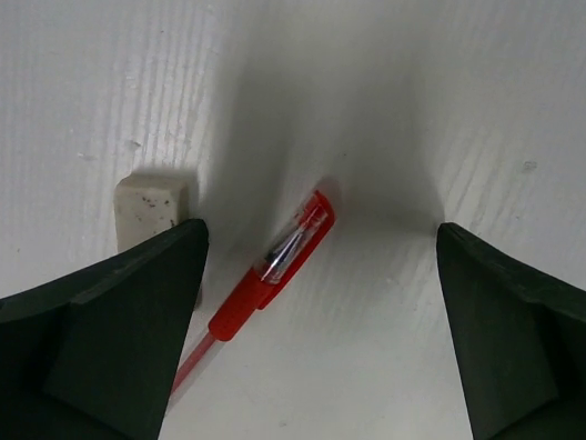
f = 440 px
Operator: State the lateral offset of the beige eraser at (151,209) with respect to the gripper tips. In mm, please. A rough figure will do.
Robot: 52 millimeters to the left.
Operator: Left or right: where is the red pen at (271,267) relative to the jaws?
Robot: Left.
